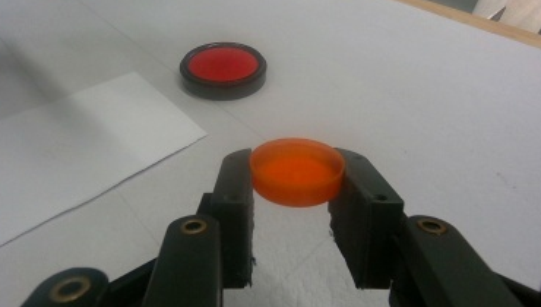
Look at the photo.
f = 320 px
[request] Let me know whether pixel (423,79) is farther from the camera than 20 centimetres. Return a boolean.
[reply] True
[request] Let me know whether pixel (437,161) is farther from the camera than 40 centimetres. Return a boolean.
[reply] False
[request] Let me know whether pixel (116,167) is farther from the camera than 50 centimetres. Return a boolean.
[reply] False
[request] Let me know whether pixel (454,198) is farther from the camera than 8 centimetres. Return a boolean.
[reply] True
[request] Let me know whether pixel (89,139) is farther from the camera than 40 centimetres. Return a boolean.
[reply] False
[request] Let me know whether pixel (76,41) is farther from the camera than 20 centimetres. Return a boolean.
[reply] True
